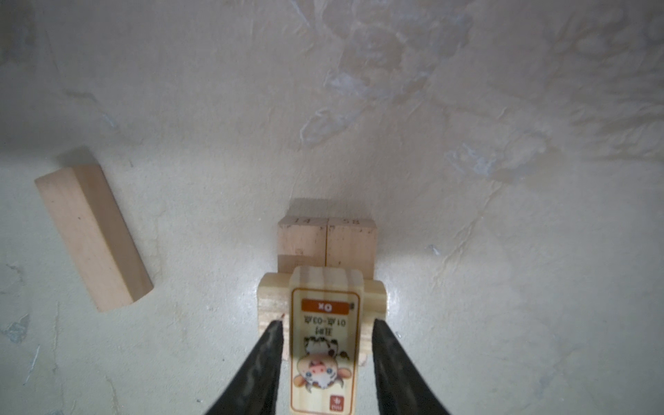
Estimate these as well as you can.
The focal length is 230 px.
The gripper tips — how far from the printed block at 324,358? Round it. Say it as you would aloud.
one centimetre
